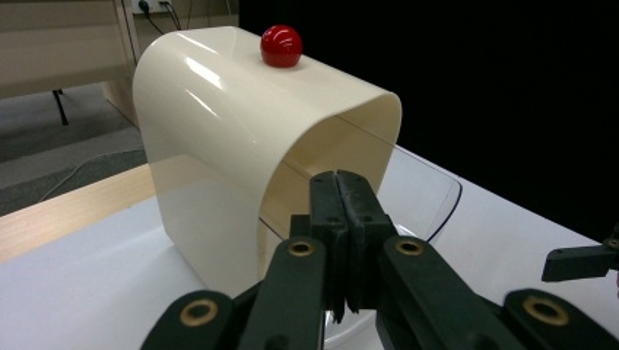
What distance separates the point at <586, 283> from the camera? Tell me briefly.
The point at <586, 283> sits 0.36 m from the camera.

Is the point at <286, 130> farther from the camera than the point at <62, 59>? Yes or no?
no

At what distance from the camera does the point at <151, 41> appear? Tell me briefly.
The point at <151, 41> sits 1.48 m from the camera.

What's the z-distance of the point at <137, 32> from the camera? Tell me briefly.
Seen from the camera, the point at <137, 32> lies at a depth of 1.42 m.

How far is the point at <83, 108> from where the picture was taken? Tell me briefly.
The z-distance from the camera to the point at <83, 108> is 1.89 m.

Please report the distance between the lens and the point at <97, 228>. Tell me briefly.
In camera coordinates, the point at <97, 228> has a depth of 0.35 m.

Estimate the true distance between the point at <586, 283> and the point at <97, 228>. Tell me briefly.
A string stretched from the point at <586, 283> to the point at <97, 228> would measure 0.55 m.

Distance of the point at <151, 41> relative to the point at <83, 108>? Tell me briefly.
Measured point to point, the point at <83, 108> and the point at <151, 41> are 0.77 m apart.

